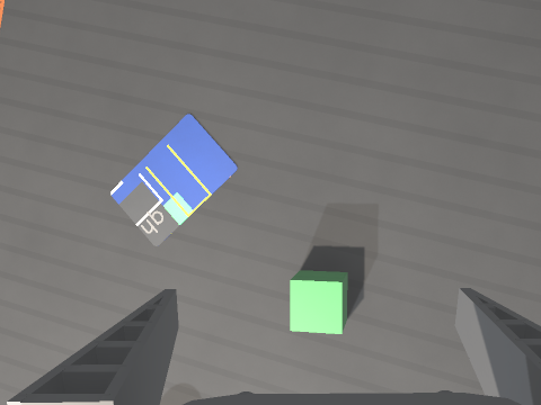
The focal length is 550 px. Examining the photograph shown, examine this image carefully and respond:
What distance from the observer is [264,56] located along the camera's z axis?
377mm

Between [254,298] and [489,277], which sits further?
[254,298]

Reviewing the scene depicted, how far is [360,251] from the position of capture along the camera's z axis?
37.0cm

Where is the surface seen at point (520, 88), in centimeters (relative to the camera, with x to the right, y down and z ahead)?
(15.6, -7.2, 34.0)

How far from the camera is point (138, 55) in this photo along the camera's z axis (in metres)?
0.399

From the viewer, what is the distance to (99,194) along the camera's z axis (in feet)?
1.355

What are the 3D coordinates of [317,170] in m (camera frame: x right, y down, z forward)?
(0.032, -0.022, 0.373)

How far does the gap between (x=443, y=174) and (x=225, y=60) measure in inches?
6.58

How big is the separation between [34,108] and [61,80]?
31 millimetres

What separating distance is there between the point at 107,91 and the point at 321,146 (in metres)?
0.163

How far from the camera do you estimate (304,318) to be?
1.141ft

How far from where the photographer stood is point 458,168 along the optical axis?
35.1cm

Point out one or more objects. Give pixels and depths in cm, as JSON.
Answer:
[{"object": "block", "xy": [318, 302], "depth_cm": 34.5}, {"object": "card", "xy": [174, 180], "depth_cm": 39.7}]

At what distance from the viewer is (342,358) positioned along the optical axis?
37.7 centimetres

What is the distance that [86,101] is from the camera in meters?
0.411

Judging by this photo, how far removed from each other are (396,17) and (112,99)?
0.684 ft

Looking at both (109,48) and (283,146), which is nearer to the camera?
(283,146)
